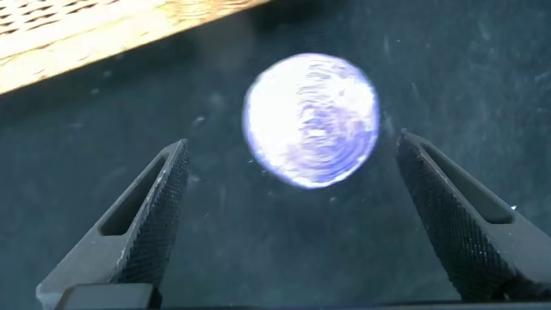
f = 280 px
Where along the depth axis is the bottle at <312, 119>, counting from the camera (m)? Number only. -> 0.127
Which is closer to where the photo was taken from, pixel <192, 172> or pixel <416, 232>? -> pixel <192, 172>
Give me the range from the camera to pixel <484, 121>. Use m. Number only. -> 0.268
Give me the range from the camera to pixel <32, 285>. Use m. Number only. -> 0.231
Guess how far pixel <403, 46> is from the lens. Use m. Number only. -> 0.245
Say the depth of pixel <50, 119>. Use m. Number only. -> 0.214
Using depth, how far is the bottle at <312, 119> from pixel <484, 121> (m)? Number only. -> 0.237
